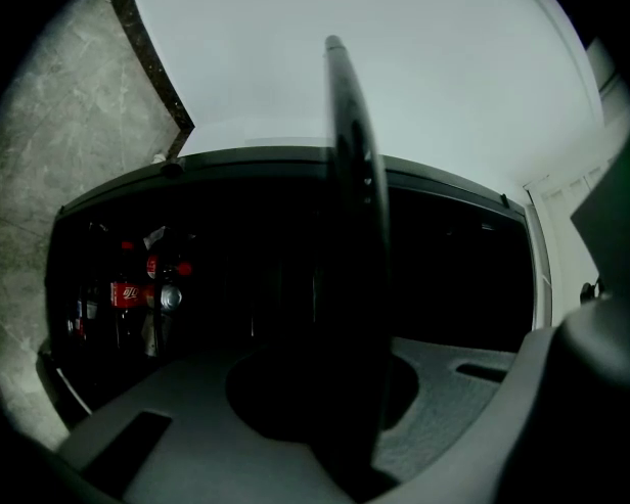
The camera is separated from the point at x=410, y=149 by five hundred fifty-one millimetres.
The distance between the lens and the point at x=451, y=179 is one hundred eighteen millimetres.
A straight line from the point at x=282, y=111 to the point at x=451, y=179 would be seven hundred eighty-six millimetres long.
The actual distance between the point at x=415, y=178 and the point at x=237, y=170 is close to one hundred fifty millimetres.
The direct distance between the point at x=445, y=185 and the point at x=410, y=149 works out to six hundred sixty millimetres.
